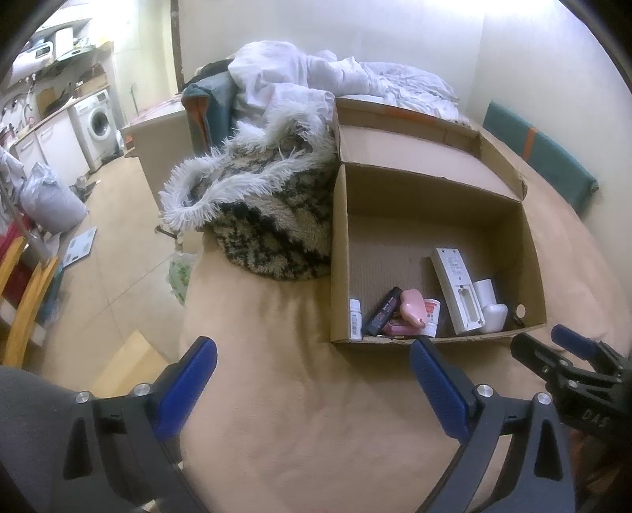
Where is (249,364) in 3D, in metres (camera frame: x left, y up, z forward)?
(0.070, -0.107, 0.248)

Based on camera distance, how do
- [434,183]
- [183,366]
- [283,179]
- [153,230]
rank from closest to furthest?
[183,366]
[434,183]
[283,179]
[153,230]

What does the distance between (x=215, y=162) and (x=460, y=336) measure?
17.66 inches

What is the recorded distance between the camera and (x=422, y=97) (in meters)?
1.04

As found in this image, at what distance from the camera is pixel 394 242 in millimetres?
330

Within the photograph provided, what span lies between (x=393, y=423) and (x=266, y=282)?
233 mm

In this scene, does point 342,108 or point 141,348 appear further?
point 141,348

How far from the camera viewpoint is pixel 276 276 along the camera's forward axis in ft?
1.04

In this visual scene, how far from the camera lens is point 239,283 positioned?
316 mm

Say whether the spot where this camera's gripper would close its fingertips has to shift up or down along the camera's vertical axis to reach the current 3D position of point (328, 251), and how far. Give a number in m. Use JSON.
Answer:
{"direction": "up", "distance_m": 0.056}

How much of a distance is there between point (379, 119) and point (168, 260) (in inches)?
39.37

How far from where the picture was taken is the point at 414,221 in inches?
13.50

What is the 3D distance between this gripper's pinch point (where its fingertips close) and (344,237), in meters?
0.11

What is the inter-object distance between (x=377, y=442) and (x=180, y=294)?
72.2cm

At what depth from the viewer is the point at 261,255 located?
1.044ft

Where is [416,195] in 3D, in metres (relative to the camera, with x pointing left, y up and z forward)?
(-0.132, 0.092, 0.284)

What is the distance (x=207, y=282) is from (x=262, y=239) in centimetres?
10.0

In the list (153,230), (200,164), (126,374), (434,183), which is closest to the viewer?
(434,183)

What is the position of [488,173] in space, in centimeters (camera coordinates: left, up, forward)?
(-28.5, 15.4, 29.7)

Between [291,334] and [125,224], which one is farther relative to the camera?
[125,224]

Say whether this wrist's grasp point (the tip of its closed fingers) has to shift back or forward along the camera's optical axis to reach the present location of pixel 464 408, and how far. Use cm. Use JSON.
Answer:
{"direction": "back", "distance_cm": 7.3}

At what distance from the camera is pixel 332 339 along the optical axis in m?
0.25

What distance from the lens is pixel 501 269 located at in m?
0.30

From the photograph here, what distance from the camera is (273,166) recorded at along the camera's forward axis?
1.015 ft

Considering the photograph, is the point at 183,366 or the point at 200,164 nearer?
the point at 183,366

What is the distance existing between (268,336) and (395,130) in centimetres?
38.2

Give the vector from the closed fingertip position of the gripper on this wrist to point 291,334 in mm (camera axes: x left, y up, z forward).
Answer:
(25, -42, 143)
